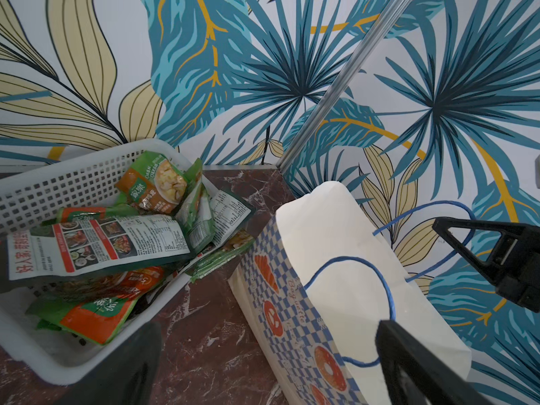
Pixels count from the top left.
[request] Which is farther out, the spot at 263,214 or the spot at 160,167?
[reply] the spot at 263,214
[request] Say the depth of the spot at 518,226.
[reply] about 23.3 centimeters
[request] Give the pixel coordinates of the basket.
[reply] 50,189
